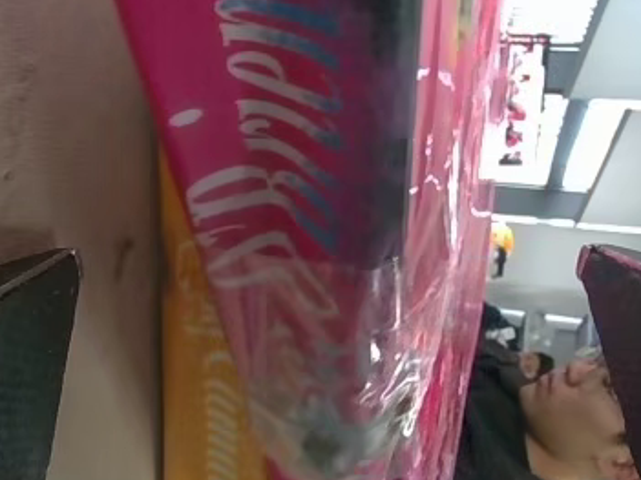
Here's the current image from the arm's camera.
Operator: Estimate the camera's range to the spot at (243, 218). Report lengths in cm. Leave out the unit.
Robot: 6.8
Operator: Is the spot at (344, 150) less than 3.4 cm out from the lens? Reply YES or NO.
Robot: NO
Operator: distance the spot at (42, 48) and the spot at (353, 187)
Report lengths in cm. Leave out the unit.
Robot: 5.7
